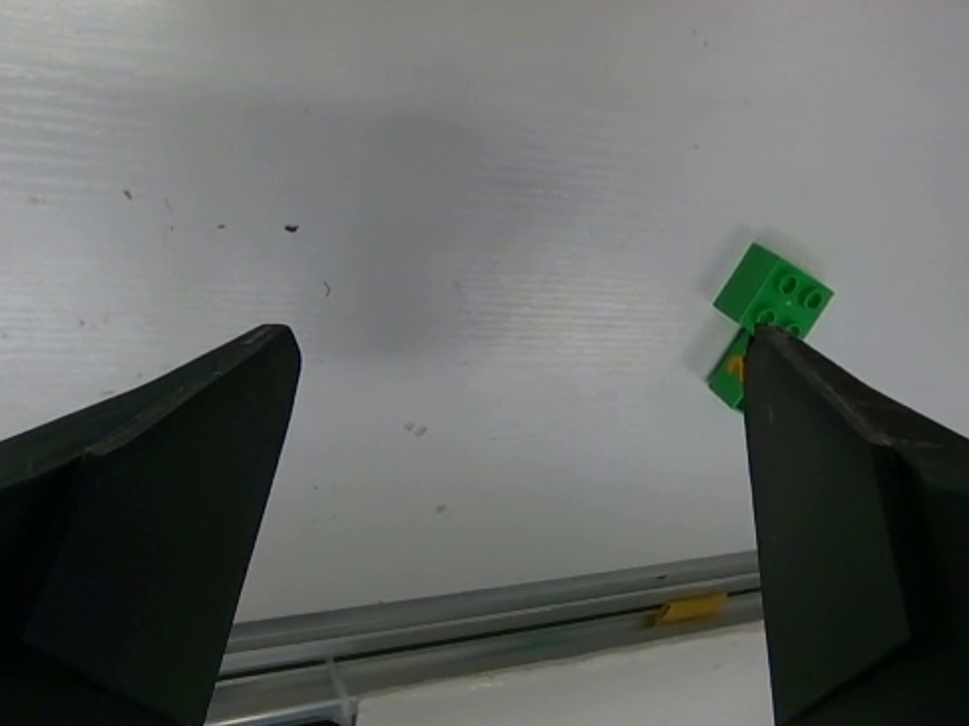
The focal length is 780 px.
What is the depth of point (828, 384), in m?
0.11
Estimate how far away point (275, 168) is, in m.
0.25
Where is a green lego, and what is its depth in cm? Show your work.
Position in the image: (767, 293)
Endpoints: (734, 274), (813, 326)
Size in pixels = √((813 − 734)² + (326 − 274)²) = 95 px
Physical size ≈ 4.1 cm
Distance = focal length × physical size ÷ size in pixels = 780 × 4.1 ÷ 95 = 33.7 cm
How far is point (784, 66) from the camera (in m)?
0.30
